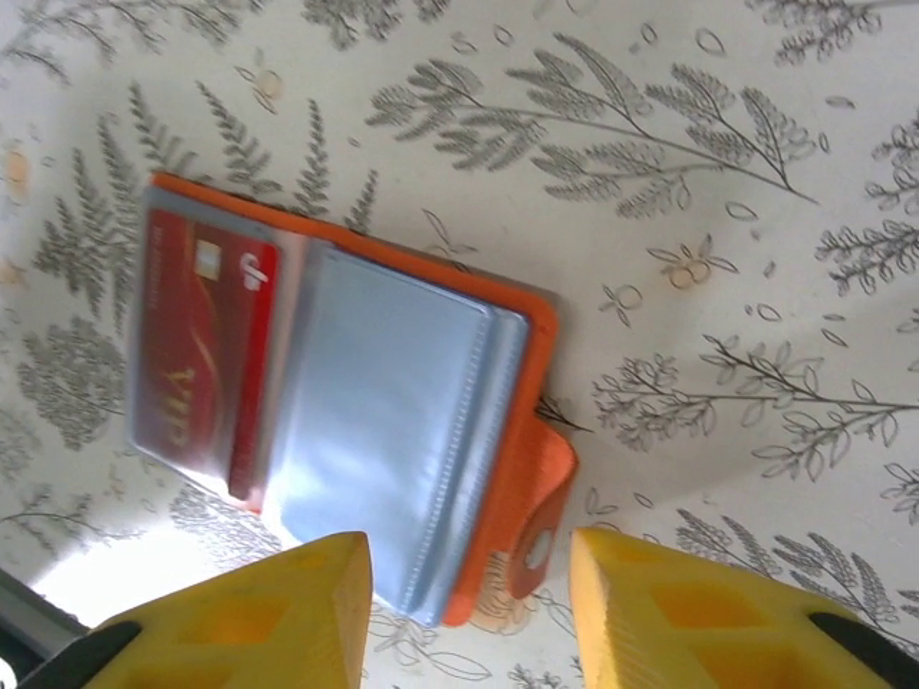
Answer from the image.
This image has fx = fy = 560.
Q1. After a vertical cut through the gripper's center, which piece, right or left, should I keep to hold on to the red credit card near (208, 276)?
A1. left

Q2. To place a caption next to the red credit card near (208, 276) inside the gap between the red credit card near (208, 276) and the gripper, should it sit to the right or left of the red credit card near (208, 276)?
A2. right

